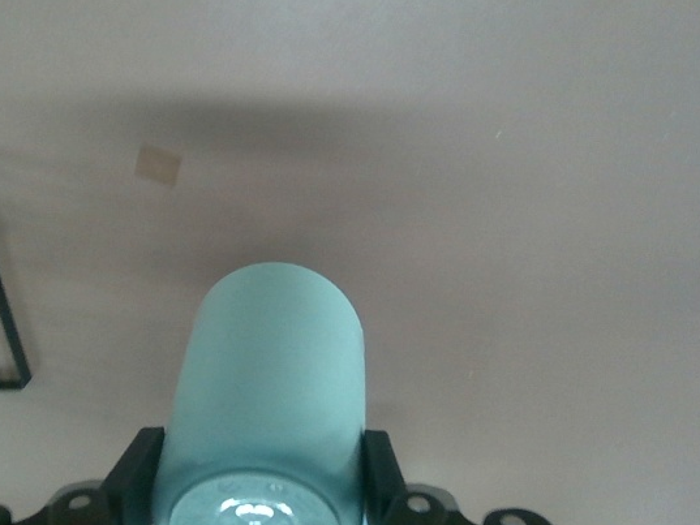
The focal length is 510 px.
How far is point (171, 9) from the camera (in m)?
0.316
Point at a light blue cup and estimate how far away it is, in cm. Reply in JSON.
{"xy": [258, 493], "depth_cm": 12.0}
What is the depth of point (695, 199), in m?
0.363
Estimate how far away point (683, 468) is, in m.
0.472
